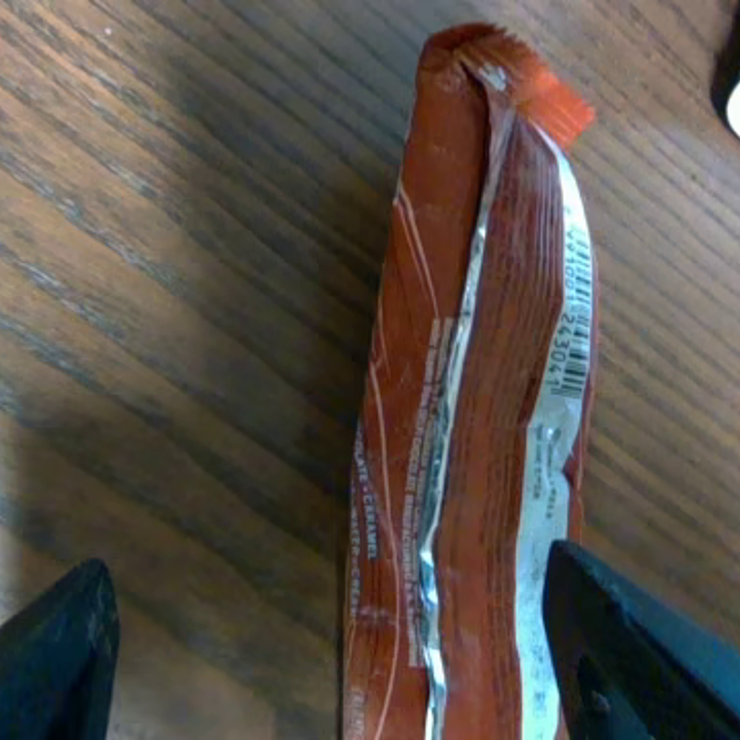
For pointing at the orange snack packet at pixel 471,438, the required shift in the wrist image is up.
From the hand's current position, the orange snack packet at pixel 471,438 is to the right.
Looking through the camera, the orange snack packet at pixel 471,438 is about 0.10 m away.
